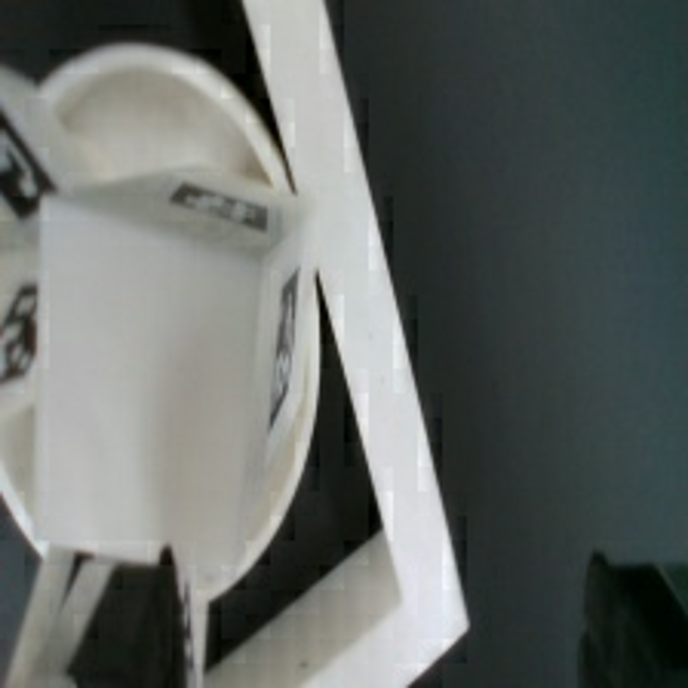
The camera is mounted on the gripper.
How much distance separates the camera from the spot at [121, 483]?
3.5 in
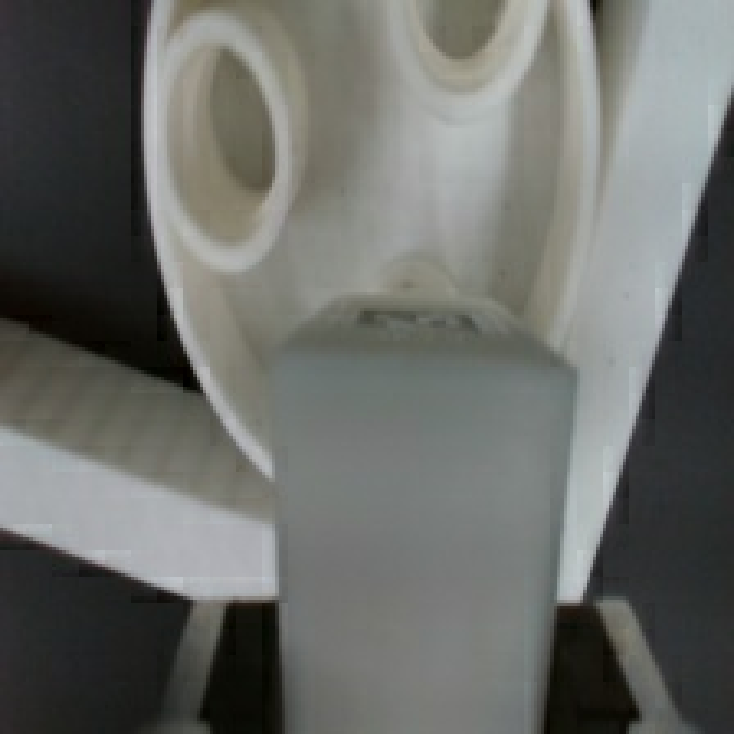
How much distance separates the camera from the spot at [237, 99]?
5.2 in
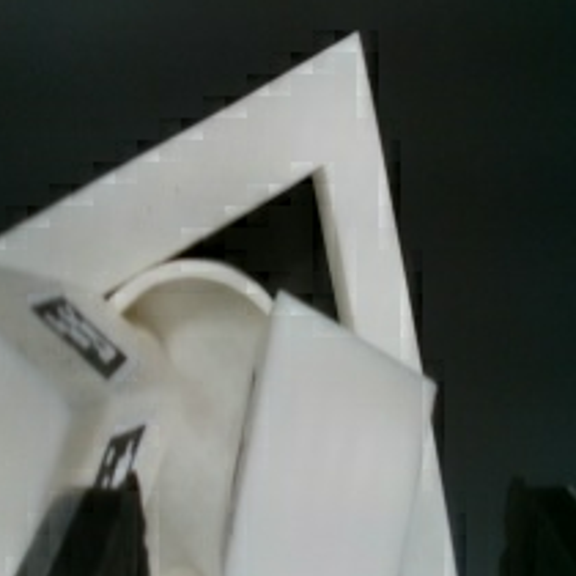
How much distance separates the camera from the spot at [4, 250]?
5.5 in
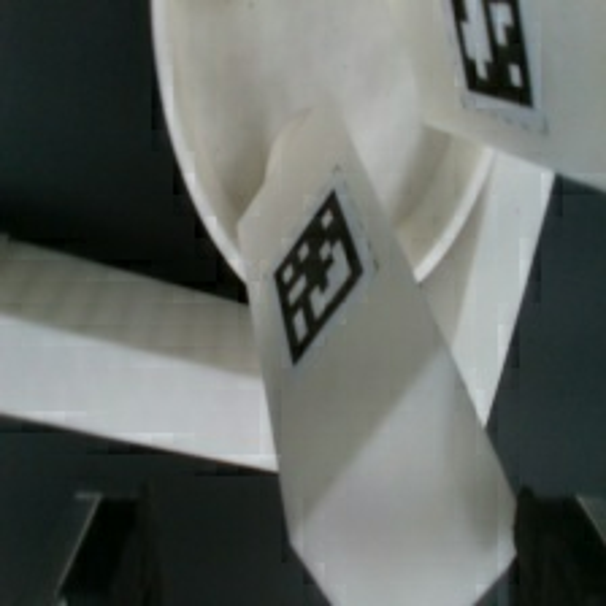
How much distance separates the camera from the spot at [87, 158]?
5.8 in
